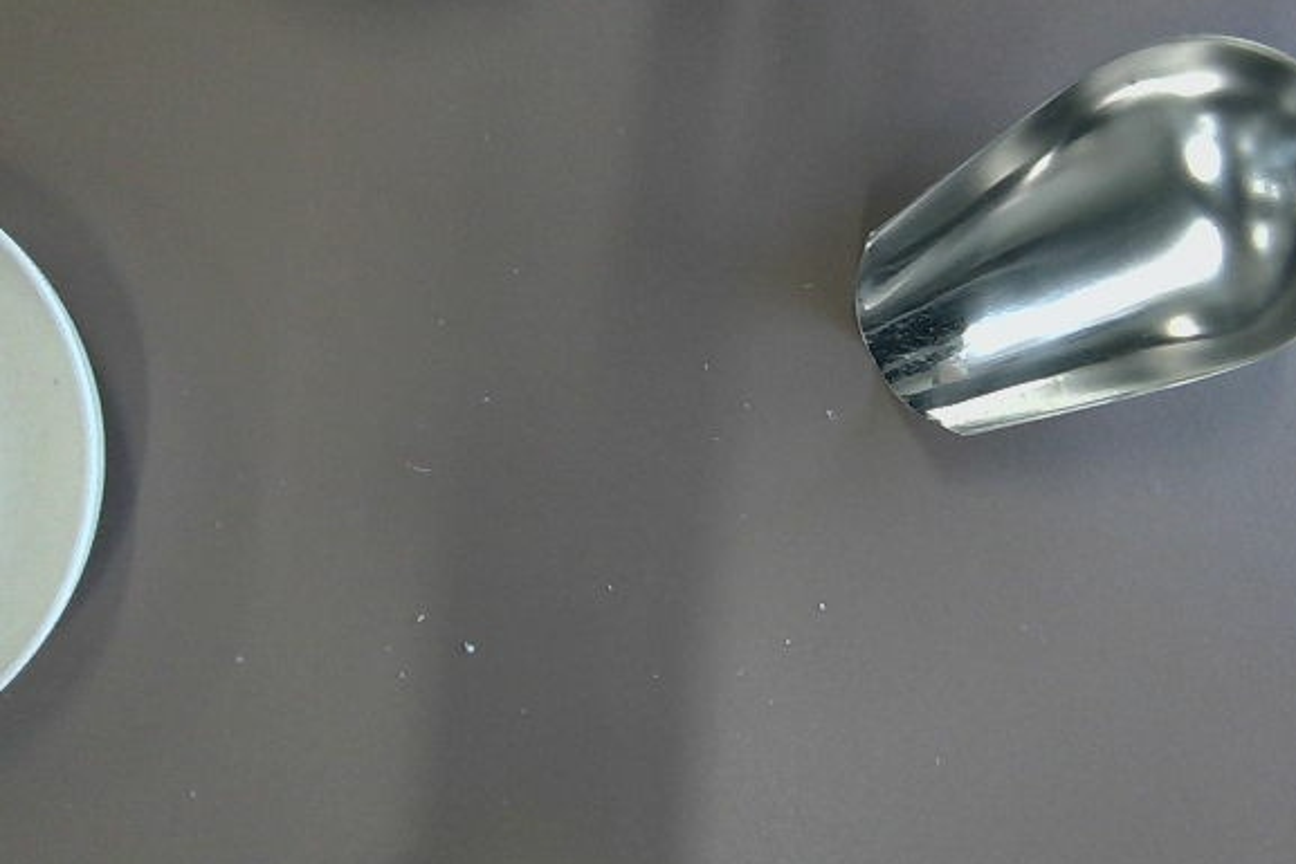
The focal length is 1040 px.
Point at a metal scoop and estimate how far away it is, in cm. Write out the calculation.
Location: (1126, 236)
Edge pixels: (1112, 62), (1198, 378)
Apparent size = sqrt((1198 - 1112)**2 + (378 - 62)**2) = 327 px
True size ~ 9.8 cm
Depth = focal length * true size / apparent size = 1040 * 9.8 / 327 = 31.2 cm
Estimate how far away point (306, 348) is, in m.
0.353
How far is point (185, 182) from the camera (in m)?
0.358
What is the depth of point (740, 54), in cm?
34.7
